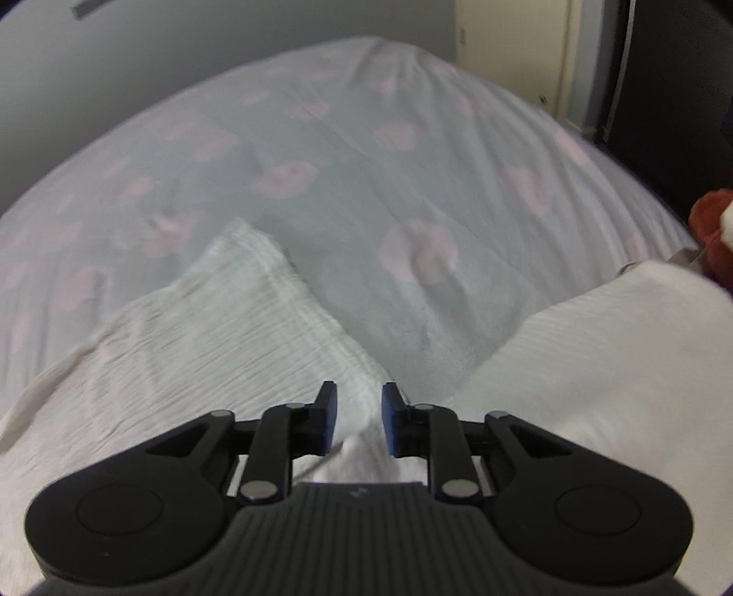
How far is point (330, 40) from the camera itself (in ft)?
4.172

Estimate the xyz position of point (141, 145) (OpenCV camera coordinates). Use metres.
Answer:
(-0.437, -0.319, 0.507)

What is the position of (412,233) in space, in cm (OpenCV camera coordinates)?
(4.1, -6.5, 29.0)

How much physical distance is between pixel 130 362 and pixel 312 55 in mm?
788

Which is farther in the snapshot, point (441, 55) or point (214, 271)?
point (441, 55)

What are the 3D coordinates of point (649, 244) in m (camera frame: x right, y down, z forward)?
(0.294, -0.067, 0.260)

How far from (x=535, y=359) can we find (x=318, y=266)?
0.189m

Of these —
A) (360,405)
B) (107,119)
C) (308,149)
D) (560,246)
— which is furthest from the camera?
(107,119)

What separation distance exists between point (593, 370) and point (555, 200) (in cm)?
24.3

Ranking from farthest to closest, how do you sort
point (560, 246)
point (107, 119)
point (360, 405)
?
point (107, 119), point (560, 246), point (360, 405)

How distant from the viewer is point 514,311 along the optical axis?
245 millimetres

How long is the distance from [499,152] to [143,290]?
415mm

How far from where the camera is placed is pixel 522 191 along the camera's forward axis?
12.29 inches

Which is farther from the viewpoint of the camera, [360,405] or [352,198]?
[352,198]

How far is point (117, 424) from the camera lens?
21.5 cm

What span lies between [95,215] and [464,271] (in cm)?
52.5

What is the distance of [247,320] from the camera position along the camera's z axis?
0.256 metres

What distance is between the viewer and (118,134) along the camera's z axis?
0.601 meters

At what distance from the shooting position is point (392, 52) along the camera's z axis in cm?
60.9

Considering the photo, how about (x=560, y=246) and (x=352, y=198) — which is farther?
(x=352, y=198)

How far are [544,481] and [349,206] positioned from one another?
0.970 ft

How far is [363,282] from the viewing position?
268 millimetres

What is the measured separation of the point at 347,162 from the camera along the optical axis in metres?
0.358
